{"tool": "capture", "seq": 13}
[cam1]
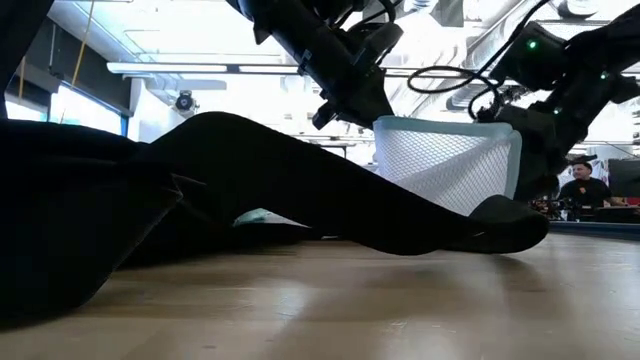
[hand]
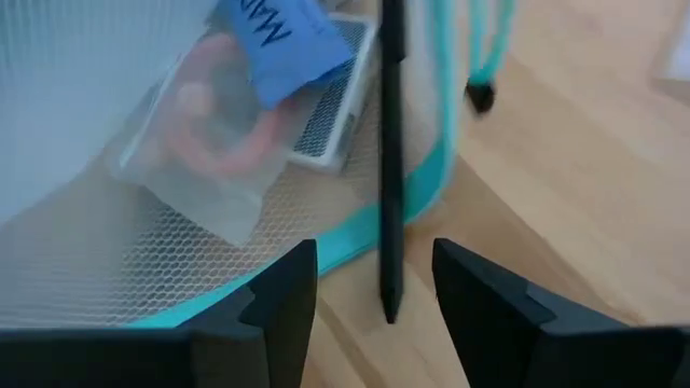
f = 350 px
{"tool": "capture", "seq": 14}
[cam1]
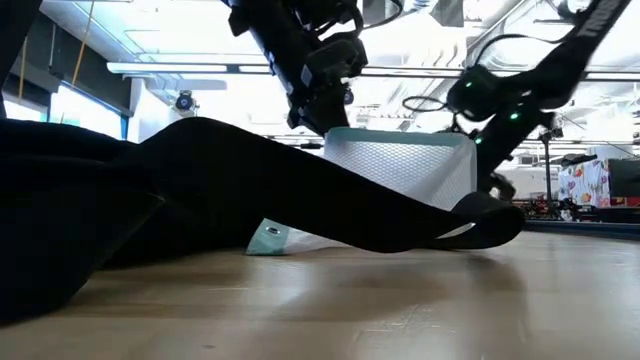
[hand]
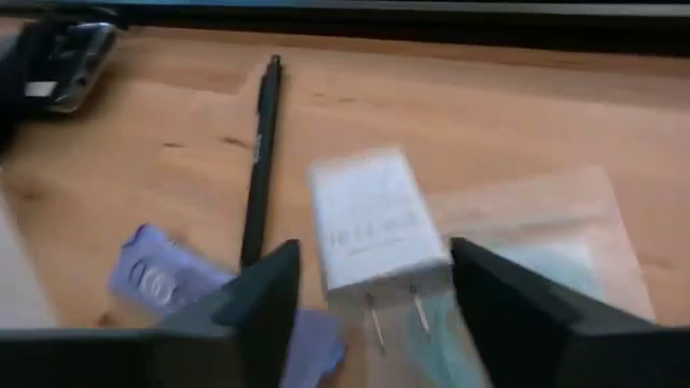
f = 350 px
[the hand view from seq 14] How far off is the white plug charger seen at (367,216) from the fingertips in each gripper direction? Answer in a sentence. To bring the fingertips to the white plug charger seen at (367,216), the gripper must move 0.004 meters left, 0.011 meters up and 0.006 meters forward.
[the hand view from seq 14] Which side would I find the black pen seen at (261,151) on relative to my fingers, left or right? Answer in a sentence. Measured against the claw, the black pen seen at (261,151) lies left.
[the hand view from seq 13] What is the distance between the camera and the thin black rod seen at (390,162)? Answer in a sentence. From where the picture was taken, the thin black rod seen at (390,162) is about 0.140 meters away.
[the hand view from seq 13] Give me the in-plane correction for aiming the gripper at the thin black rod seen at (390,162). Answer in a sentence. Before approaching the thin black rod seen at (390,162), the arm must first move 0.008 meters right and 0.019 meters up.
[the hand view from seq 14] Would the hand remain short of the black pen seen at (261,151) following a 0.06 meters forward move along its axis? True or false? True
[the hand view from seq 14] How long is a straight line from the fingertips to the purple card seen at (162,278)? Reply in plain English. Distance from the fingertips to the purple card seen at (162,278): 0.123 meters.
